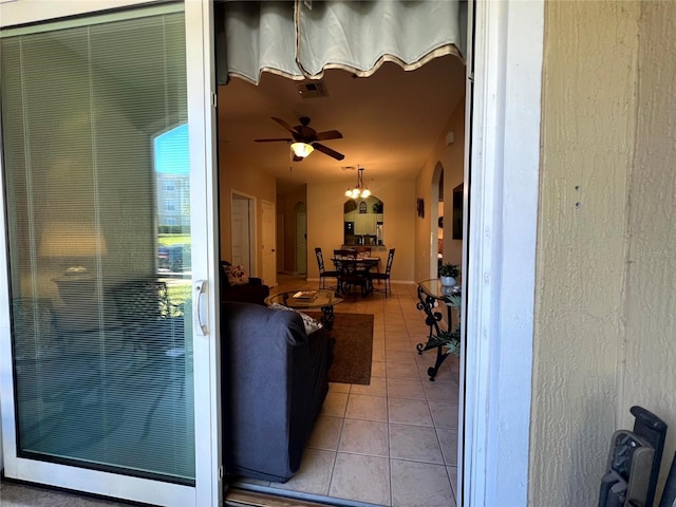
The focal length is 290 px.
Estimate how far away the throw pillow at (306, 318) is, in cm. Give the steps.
Edge pixels: (275, 302), (315, 332)
Real span: about 34.3 cm
Span in the image = sqrt((315 - 275)^2 + (332 - 302)^2) = 50 px
Distance from the camera = focal length * real span / span in the image = 290 * 34.3 / 50 = 198.9 cm
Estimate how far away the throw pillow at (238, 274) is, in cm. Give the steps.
Edge pixels: (227, 276), (248, 276)
Real span: about 31.3 cm
Span in the image = 248 - 227 = 21 px
Distance from the camera = focal length * real span / span in the image = 290 * 31.3 / 21 = 432.2 cm
